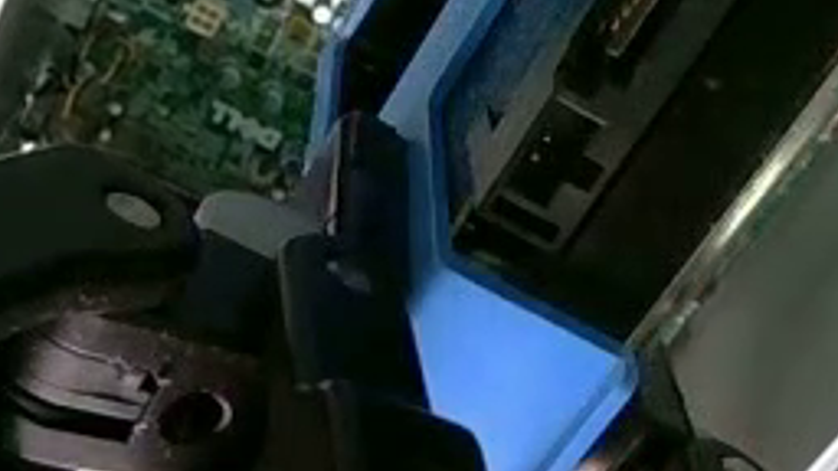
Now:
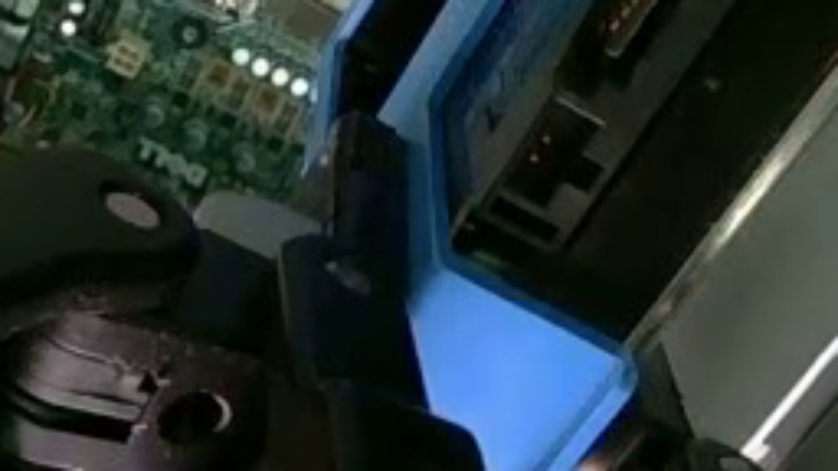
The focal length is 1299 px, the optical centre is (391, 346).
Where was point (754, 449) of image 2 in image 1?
out of view
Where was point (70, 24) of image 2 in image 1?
out of view
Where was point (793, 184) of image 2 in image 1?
out of view
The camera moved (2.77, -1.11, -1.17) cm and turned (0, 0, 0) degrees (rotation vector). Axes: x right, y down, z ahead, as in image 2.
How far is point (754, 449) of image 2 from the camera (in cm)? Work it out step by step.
In image 1: out of view, so can't triangulate
Depth by eye ≈ 34.3 cm
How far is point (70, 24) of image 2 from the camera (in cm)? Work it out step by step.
In image 1: out of view, so can't triangulate
Depth by eye ≈ 43.3 cm
